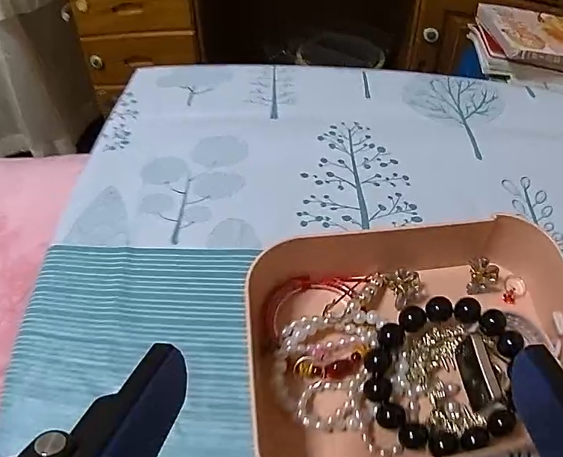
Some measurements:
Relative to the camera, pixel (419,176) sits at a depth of 33.2 centimeters.
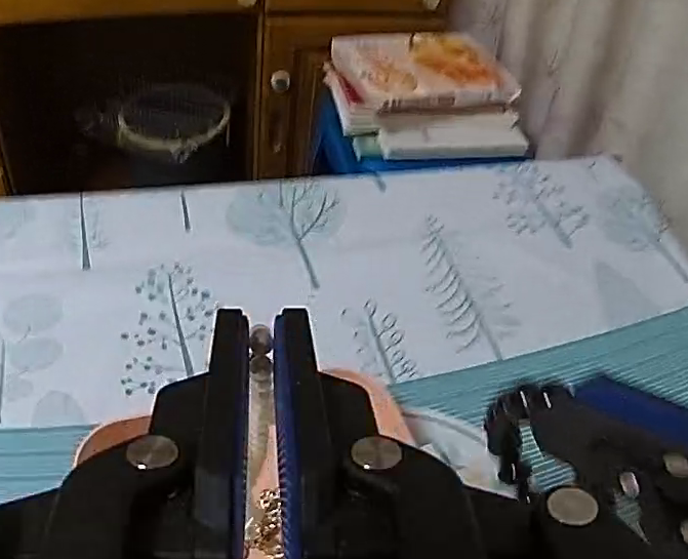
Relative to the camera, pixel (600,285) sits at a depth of 49.7 centimeters.
